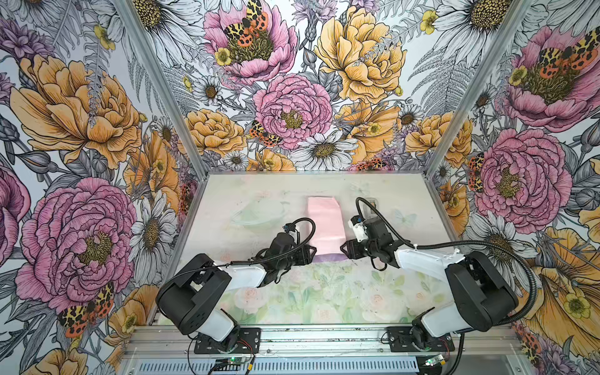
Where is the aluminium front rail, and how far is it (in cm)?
(300, 343), 76.5 cm
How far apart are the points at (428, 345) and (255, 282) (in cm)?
53.6
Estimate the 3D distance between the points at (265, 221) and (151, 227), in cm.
42.8
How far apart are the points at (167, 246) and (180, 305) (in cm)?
61.5
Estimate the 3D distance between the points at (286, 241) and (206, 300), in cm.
30.6
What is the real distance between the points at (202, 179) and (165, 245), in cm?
42.9
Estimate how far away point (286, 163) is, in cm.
125.2
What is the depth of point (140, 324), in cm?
80.7
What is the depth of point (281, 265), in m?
0.746
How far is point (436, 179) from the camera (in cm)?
123.9
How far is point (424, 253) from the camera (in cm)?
57.9
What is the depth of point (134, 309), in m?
0.776
